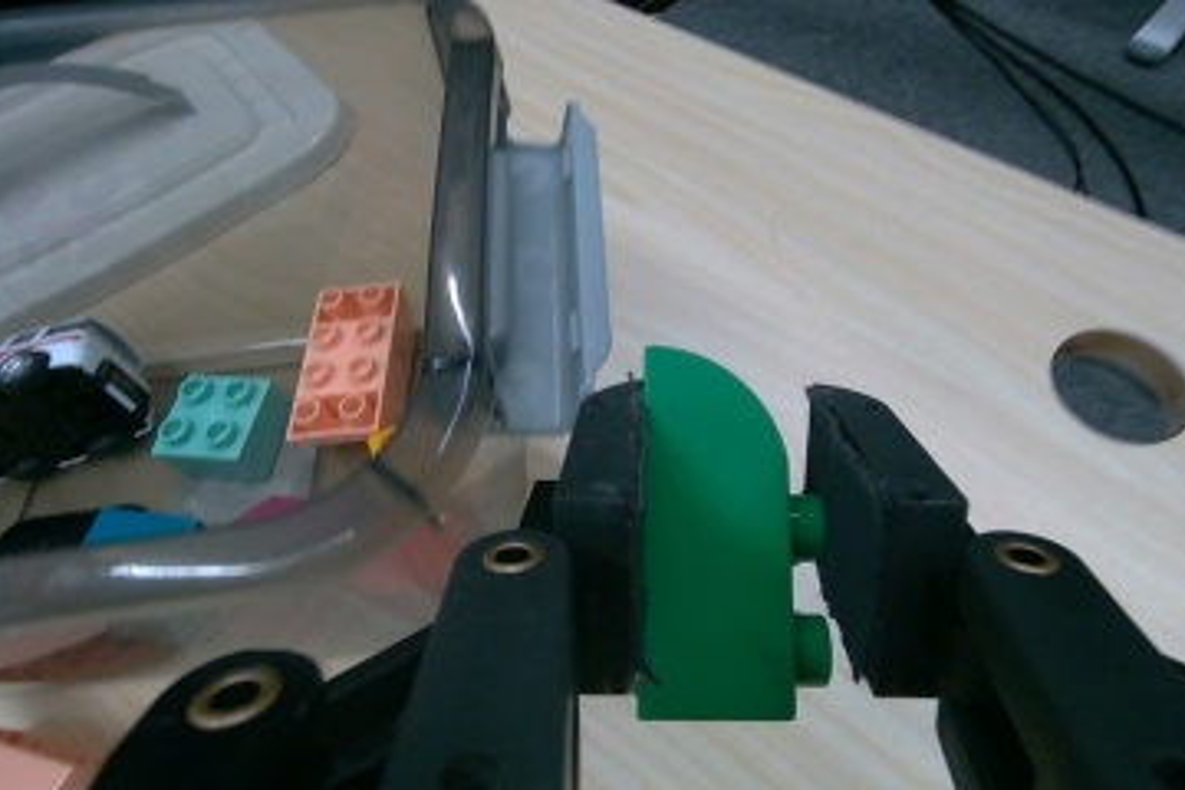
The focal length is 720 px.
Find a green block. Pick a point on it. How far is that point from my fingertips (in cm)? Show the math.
Where the fingertips would meet: at (723, 436), depth ≈ 11.2 cm
Green block: at (732, 650), depth ≈ 8.6 cm
Ahead = object depth − fingertip depth = 8.6 − 11.2 = -2.6 cm
Right of the fingertips ≈ -0.1 cm
Down from the fingertips ≈ 2.4 cm
Distance = √(ahead² + right² + down²) = √((-2.6)² + (-0.1)² + 2.4²) = 3.5 cm
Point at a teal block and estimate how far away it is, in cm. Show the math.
Location: (218, 439)
Edge pixels: (215, 474), (227, 376)
Size in pixels = √((227 − 215)² + (474 − 376)²) = 99 px
Physical size ≈ 3.4 cm
Depth = focal length × physical size / size in pixels = 720 × 3.4 / 99 = 24.7 cm
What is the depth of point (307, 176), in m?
0.34
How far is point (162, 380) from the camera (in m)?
0.28
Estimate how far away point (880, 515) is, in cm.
7.4
